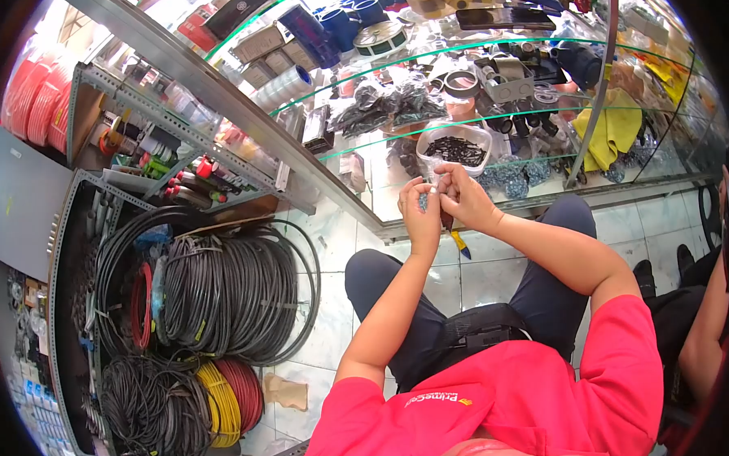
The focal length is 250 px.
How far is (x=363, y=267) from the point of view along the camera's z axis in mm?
477

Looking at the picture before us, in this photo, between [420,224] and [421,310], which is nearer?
[420,224]

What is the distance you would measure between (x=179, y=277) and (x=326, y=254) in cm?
63.5

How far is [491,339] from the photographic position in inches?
13.25

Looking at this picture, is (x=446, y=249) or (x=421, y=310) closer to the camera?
(x=421, y=310)

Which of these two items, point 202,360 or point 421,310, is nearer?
point 421,310

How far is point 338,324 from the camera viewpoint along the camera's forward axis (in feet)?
3.141

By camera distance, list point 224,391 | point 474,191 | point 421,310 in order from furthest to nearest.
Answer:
point 224,391 > point 421,310 > point 474,191

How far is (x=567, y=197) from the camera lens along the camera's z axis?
330 mm

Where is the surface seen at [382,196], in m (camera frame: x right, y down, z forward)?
(0.066, -0.114, 0.899)

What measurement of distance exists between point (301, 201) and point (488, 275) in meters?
0.906

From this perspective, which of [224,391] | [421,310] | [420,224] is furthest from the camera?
[224,391]

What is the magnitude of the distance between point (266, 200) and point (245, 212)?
147mm

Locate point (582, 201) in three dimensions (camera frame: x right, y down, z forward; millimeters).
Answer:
(379, -49, 311)

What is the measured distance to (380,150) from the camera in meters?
0.937

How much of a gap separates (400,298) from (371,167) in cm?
66.2

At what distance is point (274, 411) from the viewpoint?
2.989ft

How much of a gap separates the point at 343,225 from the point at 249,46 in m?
0.854

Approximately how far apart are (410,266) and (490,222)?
0.481 ft

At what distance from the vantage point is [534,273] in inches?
14.98

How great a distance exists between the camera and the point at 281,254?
3.901 ft

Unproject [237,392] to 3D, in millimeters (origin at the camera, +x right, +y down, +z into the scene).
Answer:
(-585, 753, 862)

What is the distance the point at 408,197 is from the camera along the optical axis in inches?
16.75
